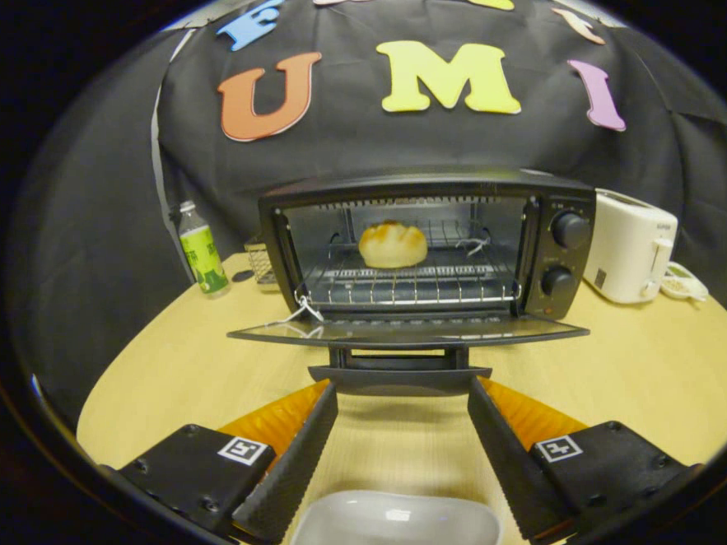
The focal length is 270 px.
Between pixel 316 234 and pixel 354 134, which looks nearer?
pixel 316 234

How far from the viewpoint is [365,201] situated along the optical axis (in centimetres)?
22.9

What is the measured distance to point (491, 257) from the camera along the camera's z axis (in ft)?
1.153

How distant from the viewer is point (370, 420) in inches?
8.00

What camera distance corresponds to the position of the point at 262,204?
25.1 centimetres

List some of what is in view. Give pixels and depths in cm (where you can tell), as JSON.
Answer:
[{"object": "black toaster oven", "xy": [561, 252], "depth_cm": 20.4}, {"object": "wire rack", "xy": [408, 285]}, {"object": "green-labelled bottle", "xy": [202, 250], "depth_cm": 42.9}, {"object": "white pop-up toaster", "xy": [631, 245], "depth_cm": 21.4}, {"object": "white dish", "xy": [396, 530]}, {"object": "door handle", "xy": [400, 377], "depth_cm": 14.4}]

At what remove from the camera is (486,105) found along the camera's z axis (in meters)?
0.472

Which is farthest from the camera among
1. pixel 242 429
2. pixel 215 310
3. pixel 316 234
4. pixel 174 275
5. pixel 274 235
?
pixel 174 275

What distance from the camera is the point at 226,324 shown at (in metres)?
0.390

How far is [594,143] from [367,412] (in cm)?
84.3

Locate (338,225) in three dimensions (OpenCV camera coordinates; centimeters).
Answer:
(-4.2, -9.0, 44.0)

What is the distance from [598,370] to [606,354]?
32 millimetres

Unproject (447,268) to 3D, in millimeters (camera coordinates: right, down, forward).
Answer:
(114, -7, 357)

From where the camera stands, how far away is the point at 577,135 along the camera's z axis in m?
0.438

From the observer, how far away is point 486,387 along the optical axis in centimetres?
11.9

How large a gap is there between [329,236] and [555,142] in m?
0.604

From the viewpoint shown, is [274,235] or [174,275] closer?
[274,235]

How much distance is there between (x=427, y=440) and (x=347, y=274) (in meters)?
0.265
